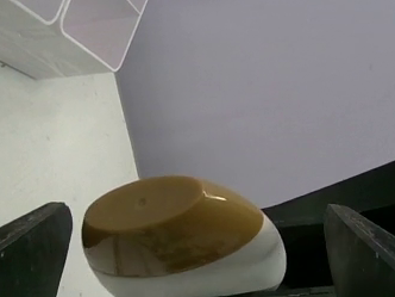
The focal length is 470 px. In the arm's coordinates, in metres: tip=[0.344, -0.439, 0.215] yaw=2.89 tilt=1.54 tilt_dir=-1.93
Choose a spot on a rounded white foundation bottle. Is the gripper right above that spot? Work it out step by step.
Rounded white foundation bottle: pixel (180, 241)
Where the gripper would land: (195, 214)
Offset right in the image ≈ -0.014 m
Offset up in the image ≈ -0.015 m
Image right, in the arm's axes = (cos(yaw), sin(yaw)) = (cos(2.89), sin(2.89)) = (-0.969, 0.249)
Image up, in the arm's axes = (-sin(yaw), cos(yaw)) = (-0.249, -0.969)
Move = offset right × image right + offset up × image up = -0.014 × (-0.969, 0.249) + (-0.015) × (-0.249, -0.969) = (0.017, 0.011) m
New position = tip + move = (0.344, -0.439) + (0.017, 0.011) = (0.361, -0.428) m
Distance to move = √(0.017² + 0.011²) = 0.02025 m
Lined up (within 0.02 m)? 0.02025 ≥ 0.02, so no
